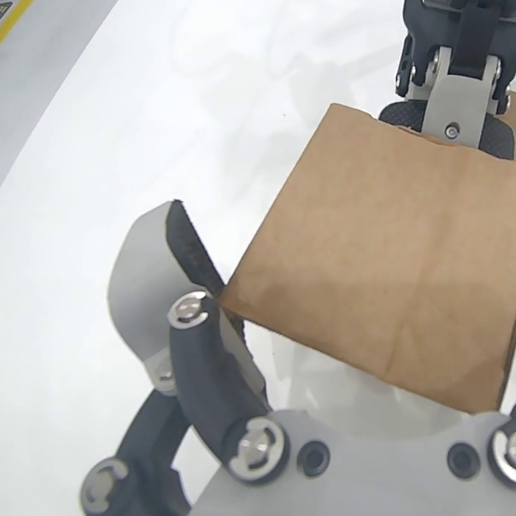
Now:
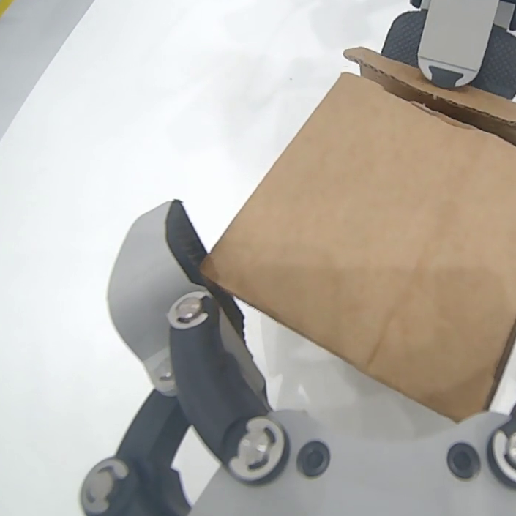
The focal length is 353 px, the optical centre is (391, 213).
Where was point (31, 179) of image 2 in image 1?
[32, 225]
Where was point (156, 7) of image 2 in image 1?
[150, 48]
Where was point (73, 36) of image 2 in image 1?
[69, 80]
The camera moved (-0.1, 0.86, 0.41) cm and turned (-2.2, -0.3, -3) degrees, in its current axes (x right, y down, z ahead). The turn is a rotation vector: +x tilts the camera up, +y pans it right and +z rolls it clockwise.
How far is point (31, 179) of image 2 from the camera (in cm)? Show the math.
In image 1: (32, 225)
Lens distortion: too large to triangulate
Depth by eye ≈ 19.8 cm
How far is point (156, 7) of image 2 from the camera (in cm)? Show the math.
In image 1: (150, 48)
Lens distortion: too large to triangulate
Depth by eye ≈ 25.5 cm
